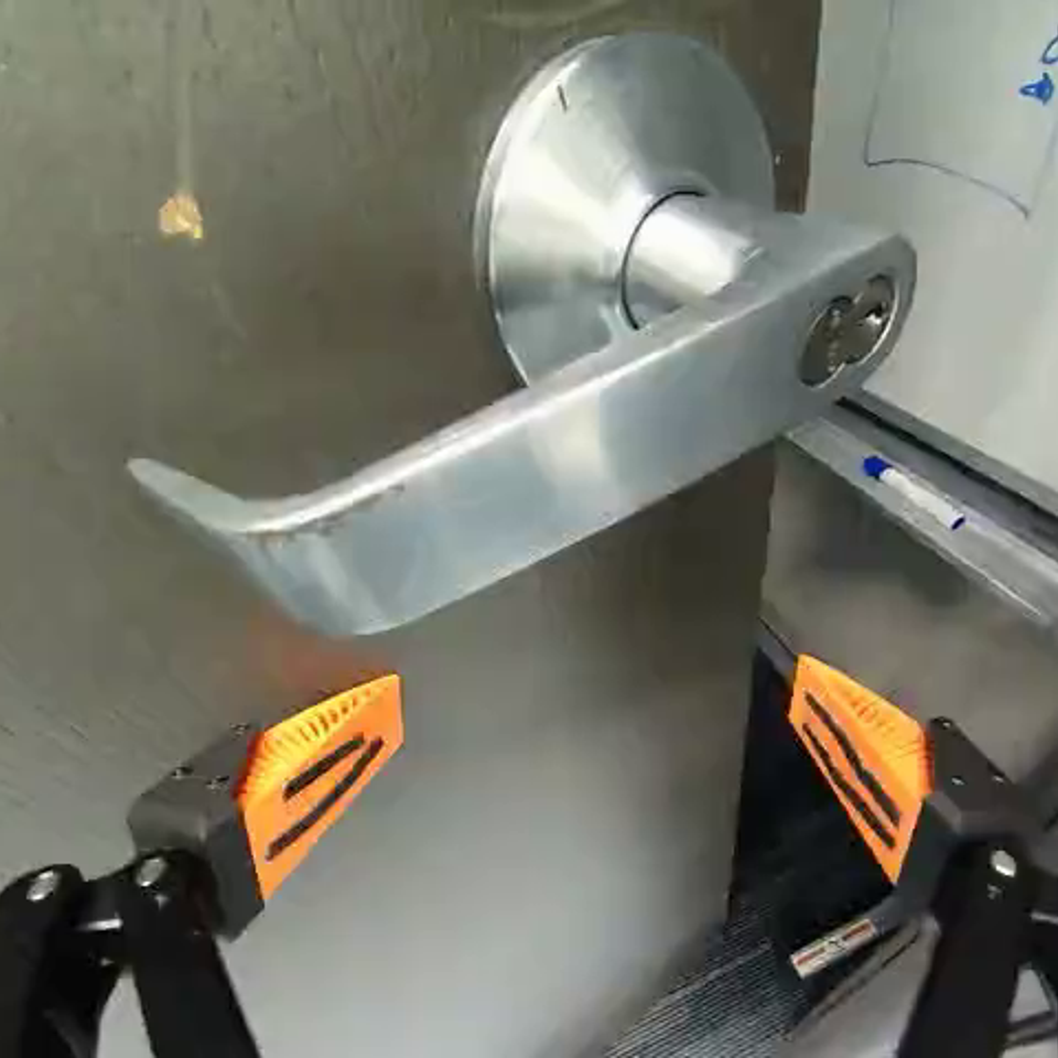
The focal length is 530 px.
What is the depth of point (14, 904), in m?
0.09
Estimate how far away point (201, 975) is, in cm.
8.3
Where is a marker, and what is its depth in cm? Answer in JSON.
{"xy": [929, 501], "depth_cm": 51.7}
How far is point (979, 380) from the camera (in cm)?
47.1
